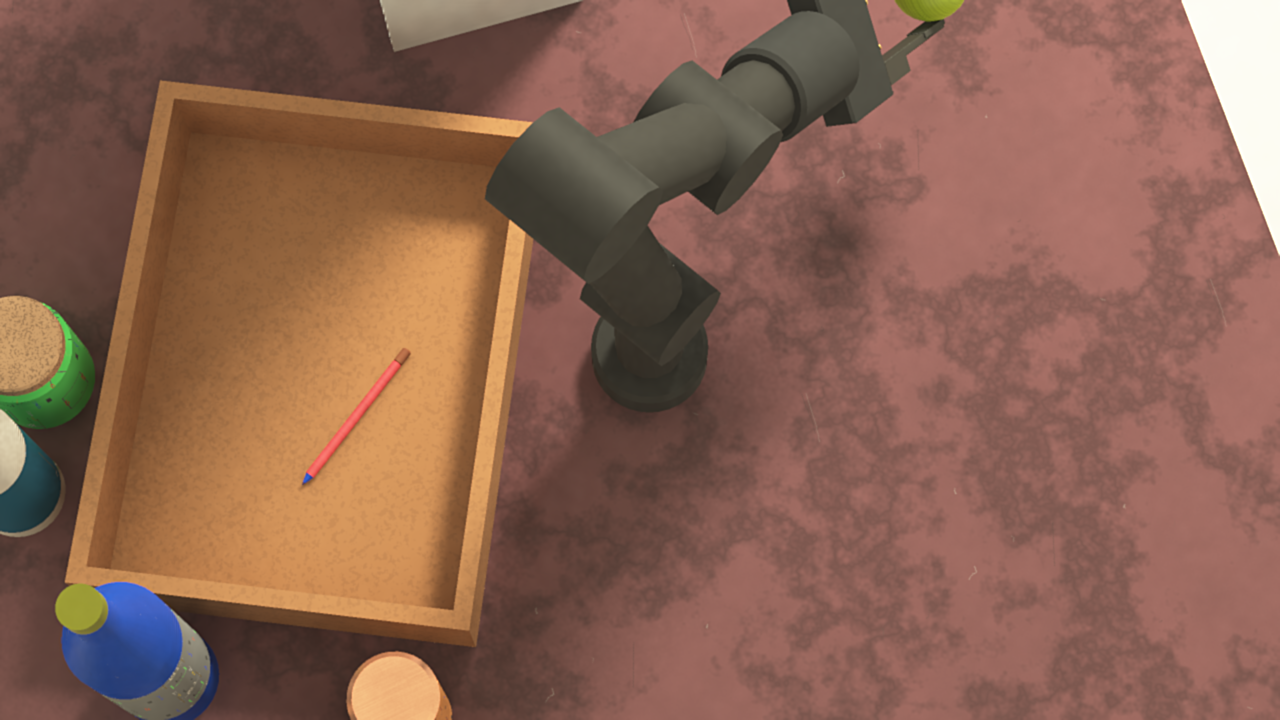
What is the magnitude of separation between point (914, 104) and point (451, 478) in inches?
19.04

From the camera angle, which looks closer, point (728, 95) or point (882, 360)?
point (728, 95)

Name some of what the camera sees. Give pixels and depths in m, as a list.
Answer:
- pen (356, 415): 1.850 m

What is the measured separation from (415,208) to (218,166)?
16.4 cm

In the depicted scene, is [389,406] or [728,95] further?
[389,406]

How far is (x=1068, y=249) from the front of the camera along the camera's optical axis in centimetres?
189.9

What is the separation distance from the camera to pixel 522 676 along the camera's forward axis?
1805 mm

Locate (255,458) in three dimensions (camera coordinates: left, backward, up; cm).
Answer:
(29.9, -184.9, -7.7)

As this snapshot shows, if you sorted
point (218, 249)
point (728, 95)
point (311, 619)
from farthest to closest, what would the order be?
point (218, 249)
point (311, 619)
point (728, 95)

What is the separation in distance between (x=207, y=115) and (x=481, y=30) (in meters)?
0.24

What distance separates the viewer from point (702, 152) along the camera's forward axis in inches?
58.16

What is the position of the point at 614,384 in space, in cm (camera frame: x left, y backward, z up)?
(2.0, -183.2, -1.9)

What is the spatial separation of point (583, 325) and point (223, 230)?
0.30 metres

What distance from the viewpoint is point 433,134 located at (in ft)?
6.11

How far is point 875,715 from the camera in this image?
70.71 inches

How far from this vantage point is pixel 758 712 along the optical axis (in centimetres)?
179.7

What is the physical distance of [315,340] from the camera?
1.88 m

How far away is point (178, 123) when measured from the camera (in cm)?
187.8
